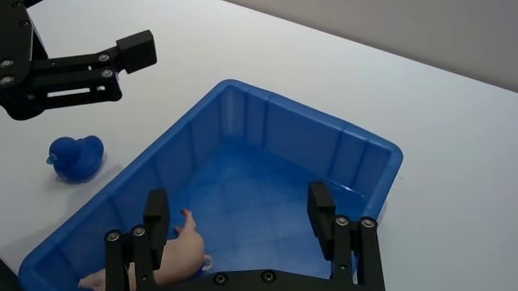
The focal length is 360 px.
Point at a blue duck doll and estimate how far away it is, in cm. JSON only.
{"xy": [77, 157], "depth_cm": 34.5}
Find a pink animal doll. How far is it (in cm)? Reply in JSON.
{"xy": [177, 259], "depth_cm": 26.2}
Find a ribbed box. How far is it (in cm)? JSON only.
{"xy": [311, 115], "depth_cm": 32.1}
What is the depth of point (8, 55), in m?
0.163
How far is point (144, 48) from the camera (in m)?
0.177
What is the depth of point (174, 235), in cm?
30.7
